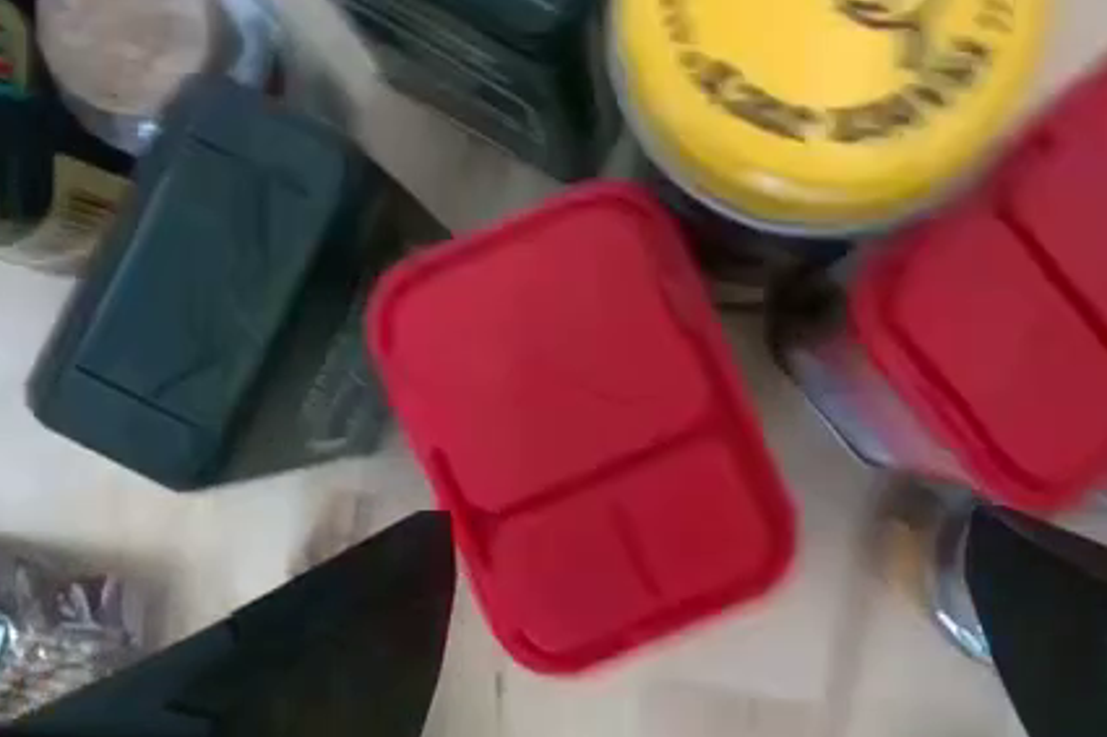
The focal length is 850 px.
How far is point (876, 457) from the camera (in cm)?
18.3
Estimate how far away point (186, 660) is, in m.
0.068
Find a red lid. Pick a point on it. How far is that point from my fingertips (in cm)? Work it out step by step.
Where the fingertips would meet: pixel (717, 555), depth ≈ 10.9 cm
Red lid: pixel (543, 326), depth ≈ 12.2 cm
Ahead = object depth − fingertip depth = 12.2 − 10.9 = 1.3 cm
Right of the fingertips ≈ -2.4 cm
Down from the fingertips ≈ -3.1 cm
Total distance = √(ahead² + right² + down²) = √(1.3² + (-2.4)² + (-3.1)²) = 4.1 cm
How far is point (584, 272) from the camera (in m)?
0.122
